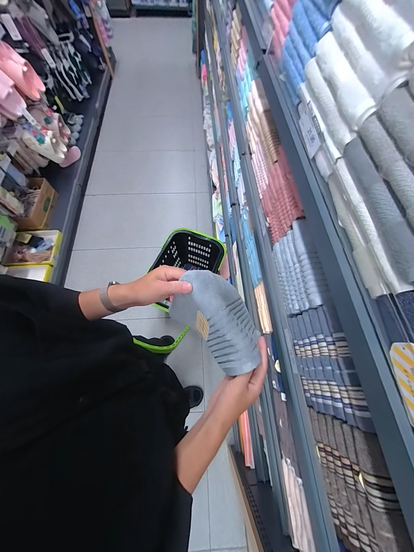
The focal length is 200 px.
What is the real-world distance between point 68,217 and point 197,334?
1.463m

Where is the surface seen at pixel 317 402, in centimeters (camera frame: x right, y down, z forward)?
(22.0, 25.1, 39.3)

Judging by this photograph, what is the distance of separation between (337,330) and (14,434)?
42.4 centimetres

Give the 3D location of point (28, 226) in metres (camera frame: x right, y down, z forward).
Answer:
(-1.291, -0.359, 1.430)

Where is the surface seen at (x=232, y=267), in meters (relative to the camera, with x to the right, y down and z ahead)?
(0.154, -0.052, 1.178)

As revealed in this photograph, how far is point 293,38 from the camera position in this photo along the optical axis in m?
0.414

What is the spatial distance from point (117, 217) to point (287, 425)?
6.039 feet

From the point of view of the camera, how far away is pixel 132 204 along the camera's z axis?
183.8 cm

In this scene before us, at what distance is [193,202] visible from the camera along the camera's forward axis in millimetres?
1915

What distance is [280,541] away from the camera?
577 mm

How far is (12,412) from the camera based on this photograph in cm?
18.3

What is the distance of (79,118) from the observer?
1.940 m

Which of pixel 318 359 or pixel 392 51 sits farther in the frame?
pixel 318 359

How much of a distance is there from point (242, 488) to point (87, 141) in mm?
2886

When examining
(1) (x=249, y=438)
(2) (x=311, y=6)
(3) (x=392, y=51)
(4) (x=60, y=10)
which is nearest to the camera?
(3) (x=392, y=51)

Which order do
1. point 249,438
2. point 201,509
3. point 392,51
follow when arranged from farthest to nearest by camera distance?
point 201,509, point 249,438, point 392,51

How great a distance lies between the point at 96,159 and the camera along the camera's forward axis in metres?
2.020

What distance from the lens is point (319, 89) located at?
1.084 feet

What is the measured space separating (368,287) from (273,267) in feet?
1.009

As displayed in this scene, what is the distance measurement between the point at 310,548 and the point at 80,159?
2.597 meters

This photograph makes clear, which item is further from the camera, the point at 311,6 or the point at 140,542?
the point at 311,6

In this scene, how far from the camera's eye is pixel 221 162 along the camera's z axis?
152.1 centimetres

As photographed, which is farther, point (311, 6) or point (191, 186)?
point (191, 186)
